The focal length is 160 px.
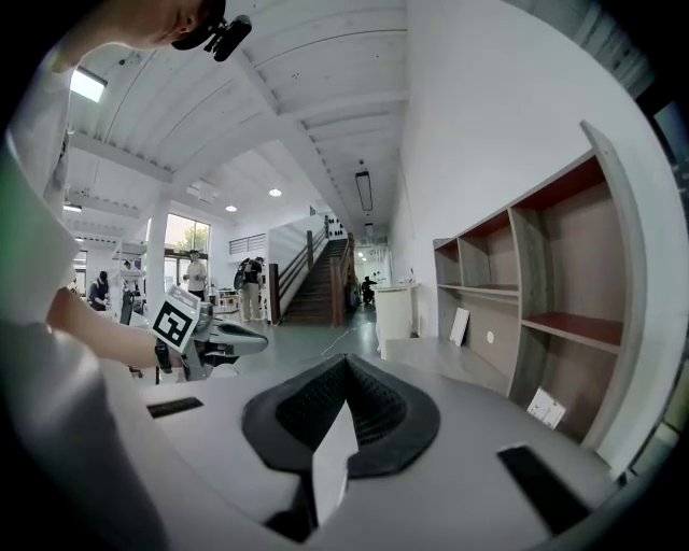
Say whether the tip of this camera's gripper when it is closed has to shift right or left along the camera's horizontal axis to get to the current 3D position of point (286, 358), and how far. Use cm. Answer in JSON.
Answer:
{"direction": "left", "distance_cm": 69.4}

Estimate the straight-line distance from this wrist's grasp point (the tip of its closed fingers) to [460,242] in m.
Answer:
0.694

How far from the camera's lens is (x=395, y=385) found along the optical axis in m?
0.069

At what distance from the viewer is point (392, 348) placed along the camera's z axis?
0.866 metres

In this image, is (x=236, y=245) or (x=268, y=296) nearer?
(x=268, y=296)

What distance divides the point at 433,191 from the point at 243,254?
20.328 feet

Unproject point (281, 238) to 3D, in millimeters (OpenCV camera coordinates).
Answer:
(-1576, -866, 3770)

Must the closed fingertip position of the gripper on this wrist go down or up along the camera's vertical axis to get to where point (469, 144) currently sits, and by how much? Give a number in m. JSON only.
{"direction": "up", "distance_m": 0.639}

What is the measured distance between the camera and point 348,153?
6.687 feet

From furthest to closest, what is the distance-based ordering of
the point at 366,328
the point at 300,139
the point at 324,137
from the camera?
the point at 366,328
the point at 324,137
the point at 300,139

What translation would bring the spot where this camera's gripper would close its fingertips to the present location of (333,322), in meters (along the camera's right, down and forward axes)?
(-0.246, 0.887, 2.973)

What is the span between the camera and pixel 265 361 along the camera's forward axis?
1654mm

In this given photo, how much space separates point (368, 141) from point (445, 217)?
1.679m

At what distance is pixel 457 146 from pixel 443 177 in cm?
26.3

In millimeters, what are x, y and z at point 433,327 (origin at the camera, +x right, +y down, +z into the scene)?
(800, 496, 1358)

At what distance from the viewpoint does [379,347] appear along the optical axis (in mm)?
1747

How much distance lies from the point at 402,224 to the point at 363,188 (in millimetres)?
871

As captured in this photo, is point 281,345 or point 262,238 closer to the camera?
point 281,345

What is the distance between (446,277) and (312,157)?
7.115ft

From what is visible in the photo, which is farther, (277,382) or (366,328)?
(366,328)

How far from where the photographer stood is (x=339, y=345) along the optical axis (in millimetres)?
2067

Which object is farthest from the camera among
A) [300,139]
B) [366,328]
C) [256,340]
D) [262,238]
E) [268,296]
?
[262,238]

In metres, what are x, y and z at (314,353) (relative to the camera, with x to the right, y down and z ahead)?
(-0.385, 0.980, 1.870)

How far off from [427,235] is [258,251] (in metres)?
5.580

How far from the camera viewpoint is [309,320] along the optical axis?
10.866ft

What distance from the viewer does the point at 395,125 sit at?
153.1cm

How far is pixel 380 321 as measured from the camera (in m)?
1.542
